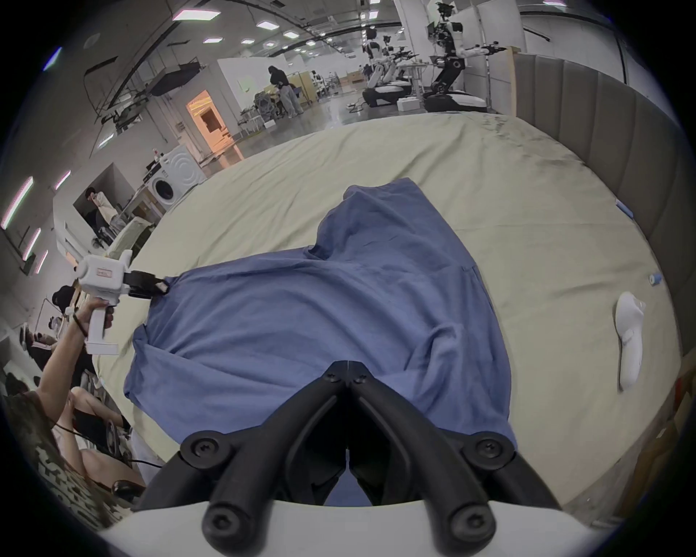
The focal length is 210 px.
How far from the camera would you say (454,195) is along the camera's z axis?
295mm

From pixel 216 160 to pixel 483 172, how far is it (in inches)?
241.92

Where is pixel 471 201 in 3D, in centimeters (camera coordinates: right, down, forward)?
(19.9, -12.5, 27.8)

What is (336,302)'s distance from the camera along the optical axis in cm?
22.7

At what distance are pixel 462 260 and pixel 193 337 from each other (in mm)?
386

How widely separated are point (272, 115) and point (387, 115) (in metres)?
4.38

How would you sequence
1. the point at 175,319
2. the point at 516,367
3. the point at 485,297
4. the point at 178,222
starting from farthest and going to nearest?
the point at 178,222
the point at 175,319
the point at 485,297
the point at 516,367

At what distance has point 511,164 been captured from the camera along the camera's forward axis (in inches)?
12.40

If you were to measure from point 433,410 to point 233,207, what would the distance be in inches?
23.78

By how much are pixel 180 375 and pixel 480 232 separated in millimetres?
468

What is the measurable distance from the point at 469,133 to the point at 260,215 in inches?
24.41

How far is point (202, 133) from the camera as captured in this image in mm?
4826

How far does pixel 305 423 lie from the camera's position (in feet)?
0.20

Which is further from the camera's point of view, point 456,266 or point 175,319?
point 175,319

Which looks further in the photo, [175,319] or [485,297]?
[175,319]

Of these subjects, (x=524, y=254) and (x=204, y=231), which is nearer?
(x=524, y=254)

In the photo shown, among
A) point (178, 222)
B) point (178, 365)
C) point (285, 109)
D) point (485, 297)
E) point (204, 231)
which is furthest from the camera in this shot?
point (285, 109)

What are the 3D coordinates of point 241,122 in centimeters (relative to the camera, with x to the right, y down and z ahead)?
(-335.1, -495.6, 471.7)

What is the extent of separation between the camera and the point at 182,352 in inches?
9.38

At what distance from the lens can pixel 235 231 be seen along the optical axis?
0.41 meters

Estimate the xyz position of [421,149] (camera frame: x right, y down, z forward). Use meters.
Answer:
(0.179, -0.311, 0.414)

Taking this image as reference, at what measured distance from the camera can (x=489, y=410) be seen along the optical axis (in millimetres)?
128

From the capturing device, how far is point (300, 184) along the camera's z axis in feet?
1.46
